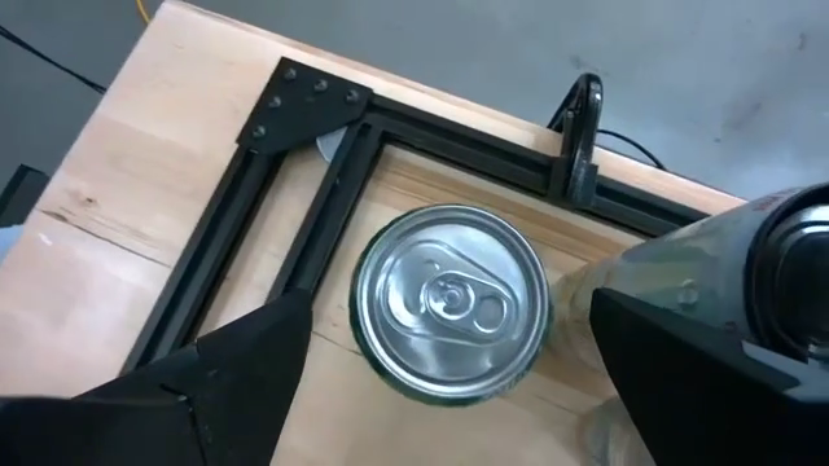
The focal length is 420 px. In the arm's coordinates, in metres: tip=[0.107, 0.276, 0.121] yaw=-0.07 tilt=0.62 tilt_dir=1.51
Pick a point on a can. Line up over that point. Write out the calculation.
Can: at (450, 311)
Where the gripper would land: (450, 316)
Error right in the image ~ 0.000 m
Error up in the image ~ 0.002 m
Image right, in the arm's axes = (cos(yaw), sin(yaw)) = (cos(-0.07), sin(-0.07)) = (0.998, -0.070)
Image up, in the arm's axes = (-sin(yaw), cos(yaw)) = (0.070, 0.998)
Move = error right * image right + error up * image up = 0.000 * (0.998, -0.070) + 0.002 * (0.070, 0.998) = (0.000, 0.002) m
New position = tip + move = (0.107, 0.276) + (0.000, 0.002) = (0.107, 0.278) m
Distance to move = sqrt(0.000**2 + 0.002**2) = 0.002 m
Lined up before the move (within 0.02 m)? 0.002 < 0.02, so yes
